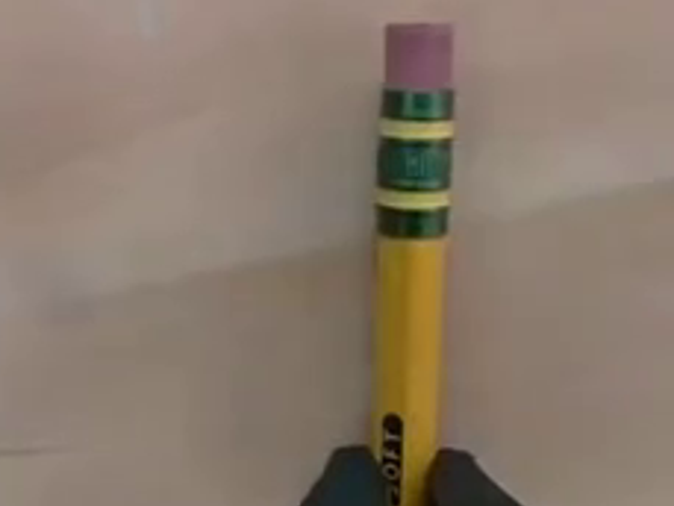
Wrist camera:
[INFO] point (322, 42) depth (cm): 10.2
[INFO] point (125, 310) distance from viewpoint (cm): 10.8
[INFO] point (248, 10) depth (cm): 10.1
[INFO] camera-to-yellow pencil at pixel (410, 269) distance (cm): 10.0
